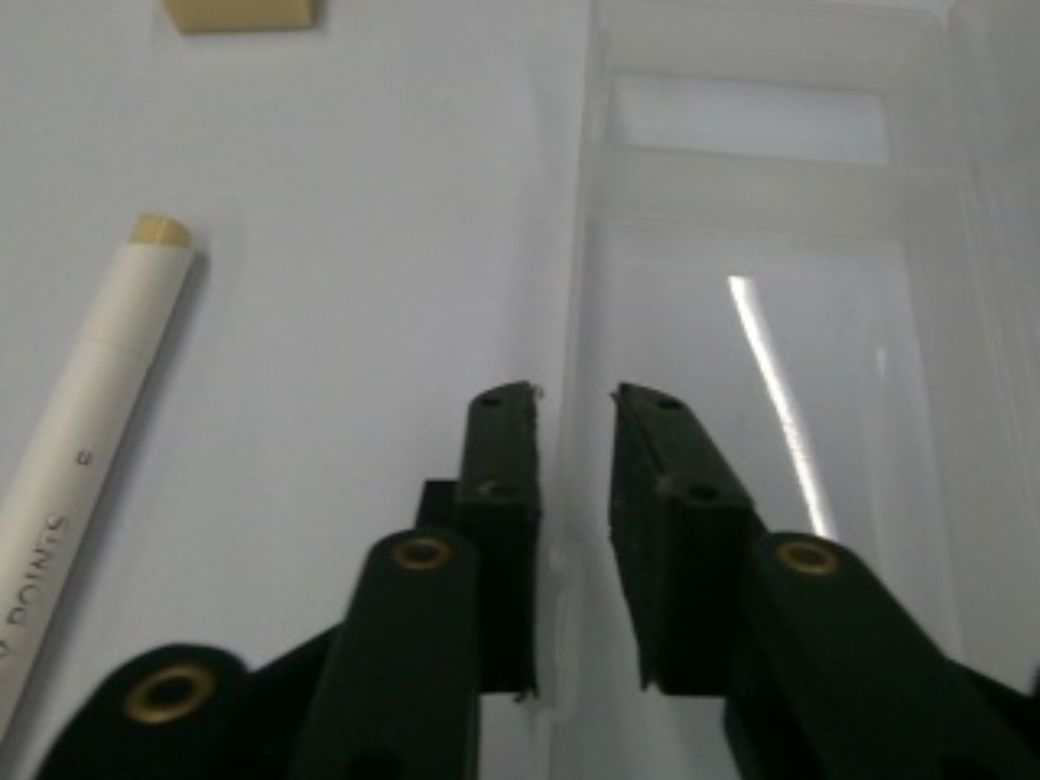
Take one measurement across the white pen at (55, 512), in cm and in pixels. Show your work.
Real size ≈ 1.3 cm
Edge pixels: (10, 491), (87, 527)
Size in pixels = √((87 − 10)² + (527 − 491)²) = 85 px
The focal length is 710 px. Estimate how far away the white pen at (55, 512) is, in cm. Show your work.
Depth = focal length × real size / size in pixels = 710 × 1.3 / 85 = 10.9 cm
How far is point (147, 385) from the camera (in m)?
0.13
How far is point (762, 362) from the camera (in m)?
0.13
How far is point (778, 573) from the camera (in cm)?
6.6
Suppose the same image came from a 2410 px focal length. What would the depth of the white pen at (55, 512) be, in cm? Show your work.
Depth = focal length × real size / size in pixels = 2410 × 1.3 / 85 = 36.9 cm
